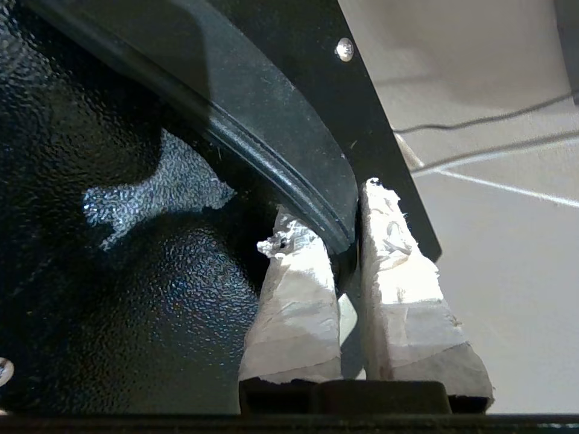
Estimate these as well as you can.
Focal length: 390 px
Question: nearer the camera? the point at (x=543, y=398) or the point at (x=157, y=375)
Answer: the point at (x=157, y=375)

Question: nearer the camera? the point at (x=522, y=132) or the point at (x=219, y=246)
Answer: the point at (x=219, y=246)

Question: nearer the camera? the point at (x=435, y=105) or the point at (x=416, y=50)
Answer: the point at (x=416, y=50)

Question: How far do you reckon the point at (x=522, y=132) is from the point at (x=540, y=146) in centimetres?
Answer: 2.8 cm

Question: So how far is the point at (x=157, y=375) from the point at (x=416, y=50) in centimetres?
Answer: 30.7 cm

